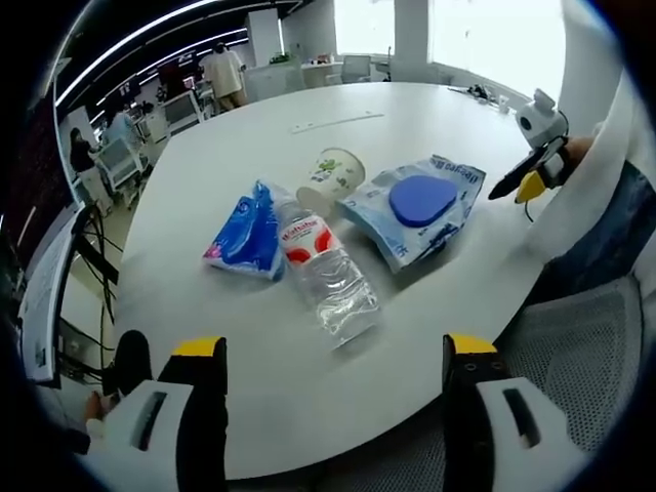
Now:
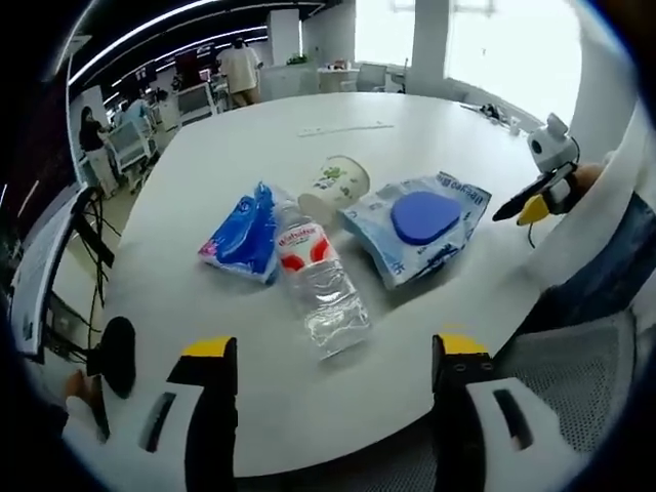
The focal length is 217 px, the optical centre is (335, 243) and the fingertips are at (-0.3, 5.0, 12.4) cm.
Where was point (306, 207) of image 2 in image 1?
[305, 201]
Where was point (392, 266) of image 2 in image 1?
[395, 249]
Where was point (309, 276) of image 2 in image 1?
[314, 267]
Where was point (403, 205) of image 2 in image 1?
[399, 190]
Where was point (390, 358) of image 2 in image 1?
[401, 340]
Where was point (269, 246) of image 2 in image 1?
[273, 243]
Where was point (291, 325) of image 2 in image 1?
[302, 317]
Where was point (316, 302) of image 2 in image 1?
[326, 291]
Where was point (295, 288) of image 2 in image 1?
[303, 281]
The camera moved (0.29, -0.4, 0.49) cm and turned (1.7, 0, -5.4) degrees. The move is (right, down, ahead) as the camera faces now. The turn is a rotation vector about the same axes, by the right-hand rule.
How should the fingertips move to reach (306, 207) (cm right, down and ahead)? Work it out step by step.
Match in image 1: (305, 201)
Lens distortion: small
With the camera's turn undone = (305, 201) rotated by (-1.7, 0, 5.4) degrees = (309, 205)
Disparity in x = 309 - 306 = 3 px, too small to triangulate
Estimated depth ≈ 26.0 cm
Right of the camera = (x - centre x) × depth / focal length = (306 - 335) × 26.0 / 217 = -3.5 cm
Down from the camera = (y - centre y) × depth / focal length = (207 - 243) × 26.0 / 217 = -4.3 cm
Offset = (right, down, depth) - fingertips = (-3.5, -4.3, 26.0) - (-0.3, 5.0, 12.4) = (-3.2, -9.3, 13.6) cm
If I closed now, would that point be between the fingertips? no
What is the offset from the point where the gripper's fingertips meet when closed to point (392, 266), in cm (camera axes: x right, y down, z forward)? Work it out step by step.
Match in image 1: (395, 249)
Lens distortion: small
With the camera's turn undone = (395, 249) rotated by (-1.7, 0, 5.4) degrees = (394, 261)
Disparity in y = 261 - 266 = -5 px, too small to triangulate
Estimated depth ≈ 20.9 cm
Right of the camera = (x - centre x) × depth / focal length = (392 - 335) × 20.9 / 217 = 5.5 cm
Down from the camera = (y - centre y) × depth / focal length = (266 - 243) × 20.9 / 217 = 2.2 cm
Offset = (right, down, depth) - fingertips = (5.5, 2.2, 20.9) - (-0.3, 5.0, 12.4) = (5.8, -2.8, 8.5) cm
If I closed now, would that point be between the fingertips? no
